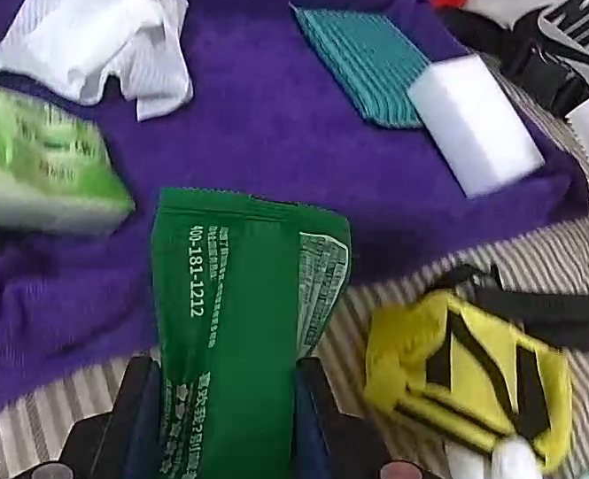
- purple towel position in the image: (250, 168)
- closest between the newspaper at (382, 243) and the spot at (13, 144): Not in this picture
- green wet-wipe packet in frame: Yes
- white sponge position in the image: (476, 127)
